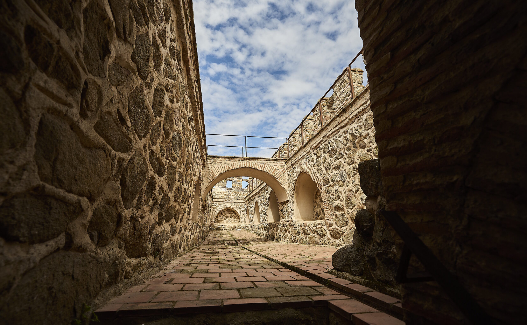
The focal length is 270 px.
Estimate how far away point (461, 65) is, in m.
1.233
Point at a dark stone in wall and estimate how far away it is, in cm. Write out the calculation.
Position in the image: (68, 159)
Endpoints: (38, 130), (100, 191)
Size in the image = √((100 - 38)² + (191 - 130)²) = 87 px
True size ≈ 38.9 cm
Depth = focal length × true size / size in the image = 270 × 38.9 / 87 = 120.7 cm
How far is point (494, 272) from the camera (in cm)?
109.5
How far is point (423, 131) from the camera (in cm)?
135.0
